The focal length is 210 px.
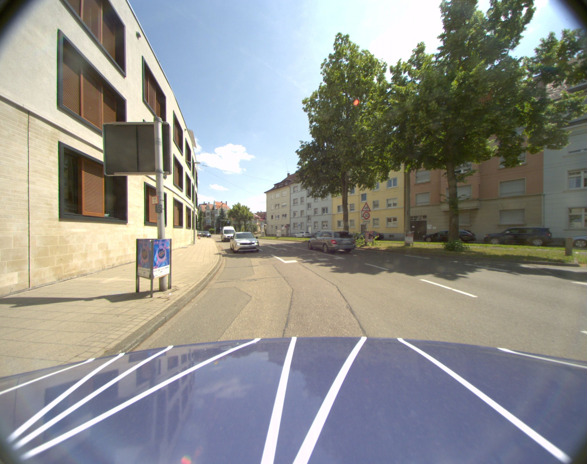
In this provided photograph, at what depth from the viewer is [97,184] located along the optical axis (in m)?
7.17

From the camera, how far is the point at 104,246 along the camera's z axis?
7295 millimetres

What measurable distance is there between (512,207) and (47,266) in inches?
1323

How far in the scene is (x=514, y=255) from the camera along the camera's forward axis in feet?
32.2

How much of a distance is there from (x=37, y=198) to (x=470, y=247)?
65.9 feet

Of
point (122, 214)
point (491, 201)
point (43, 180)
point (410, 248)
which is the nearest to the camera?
point (43, 180)

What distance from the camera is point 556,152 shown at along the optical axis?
63.2 feet

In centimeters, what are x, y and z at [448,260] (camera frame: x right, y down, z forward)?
(701, 119, 938)

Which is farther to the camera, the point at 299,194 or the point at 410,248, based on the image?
the point at 299,194

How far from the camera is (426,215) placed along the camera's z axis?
111 feet

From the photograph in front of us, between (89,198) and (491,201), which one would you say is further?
(491,201)

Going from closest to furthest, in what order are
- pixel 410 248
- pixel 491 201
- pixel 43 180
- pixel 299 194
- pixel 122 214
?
pixel 43 180
pixel 122 214
pixel 410 248
pixel 491 201
pixel 299 194

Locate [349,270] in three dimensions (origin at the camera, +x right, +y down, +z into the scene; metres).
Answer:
(2.12, 1.39, 7.91)

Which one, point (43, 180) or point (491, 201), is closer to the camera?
point (43, 180)

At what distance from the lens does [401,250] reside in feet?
41.1

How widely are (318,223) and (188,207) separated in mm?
29850

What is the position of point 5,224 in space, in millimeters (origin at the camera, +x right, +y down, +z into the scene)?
(-6219, -205, 4439)

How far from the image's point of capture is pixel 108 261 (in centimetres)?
744

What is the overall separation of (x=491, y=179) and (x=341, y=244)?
23.5m

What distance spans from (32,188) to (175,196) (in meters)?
10.3

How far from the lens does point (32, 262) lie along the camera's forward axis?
16.2 feet

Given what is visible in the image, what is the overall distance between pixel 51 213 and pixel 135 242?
4078 mm

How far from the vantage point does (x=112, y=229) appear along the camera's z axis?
7699 mm
